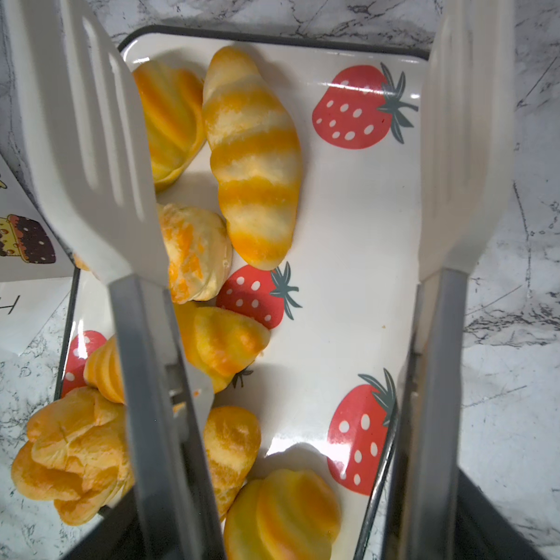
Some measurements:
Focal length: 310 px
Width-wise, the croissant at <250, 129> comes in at 5.7 centimetres.
